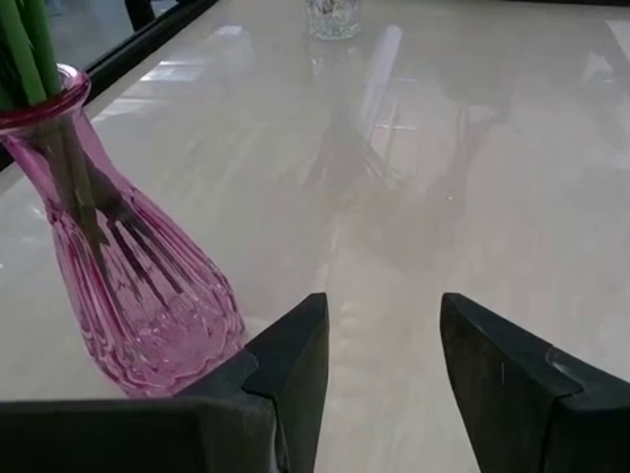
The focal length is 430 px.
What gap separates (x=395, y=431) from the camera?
18.9cm

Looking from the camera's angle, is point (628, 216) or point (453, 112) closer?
point (628, 216)

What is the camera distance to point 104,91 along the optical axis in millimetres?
441

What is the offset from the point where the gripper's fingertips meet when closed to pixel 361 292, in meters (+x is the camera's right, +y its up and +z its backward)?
(0.009, -0.012, -0.136)

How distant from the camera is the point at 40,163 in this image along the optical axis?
0.132 m

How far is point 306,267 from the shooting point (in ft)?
0.854

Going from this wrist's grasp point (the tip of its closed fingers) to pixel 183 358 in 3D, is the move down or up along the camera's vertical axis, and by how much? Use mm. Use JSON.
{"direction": "down", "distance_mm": 34}

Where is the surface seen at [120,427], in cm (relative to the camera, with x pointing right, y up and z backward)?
(-1.6, -1.6, -3.7)

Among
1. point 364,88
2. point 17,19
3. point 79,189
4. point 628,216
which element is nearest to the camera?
point 17,19

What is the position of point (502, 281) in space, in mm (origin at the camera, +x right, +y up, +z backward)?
(109, -26, -240)

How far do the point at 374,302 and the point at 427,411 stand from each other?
0.066m

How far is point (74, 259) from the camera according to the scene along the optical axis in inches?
6.19

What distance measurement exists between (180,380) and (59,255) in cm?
7.6

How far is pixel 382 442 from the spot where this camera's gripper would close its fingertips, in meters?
0.106

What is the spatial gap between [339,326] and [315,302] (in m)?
0.134

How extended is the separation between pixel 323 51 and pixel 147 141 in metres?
0.219

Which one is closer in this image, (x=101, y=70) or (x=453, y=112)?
(x=453, y=112)

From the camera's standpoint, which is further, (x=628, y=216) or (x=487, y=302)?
(x=628, y=216)

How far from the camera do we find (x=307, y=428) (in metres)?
0.080

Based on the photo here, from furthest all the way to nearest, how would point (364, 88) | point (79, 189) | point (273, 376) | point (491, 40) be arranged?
point (491, 40) > point (364, 88) > point (79, 189) > point (273, 376)

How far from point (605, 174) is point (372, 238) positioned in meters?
0.185

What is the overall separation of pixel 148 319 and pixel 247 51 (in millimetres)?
391

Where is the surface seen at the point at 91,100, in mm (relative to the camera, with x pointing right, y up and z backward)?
(-217, 132, -430)

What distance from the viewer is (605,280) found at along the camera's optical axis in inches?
9.17

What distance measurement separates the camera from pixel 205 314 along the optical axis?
0.195 m

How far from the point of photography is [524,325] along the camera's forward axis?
0.718 feet

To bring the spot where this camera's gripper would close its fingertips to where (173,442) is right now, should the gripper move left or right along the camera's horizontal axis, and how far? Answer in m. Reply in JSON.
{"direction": "left", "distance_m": 0.030}
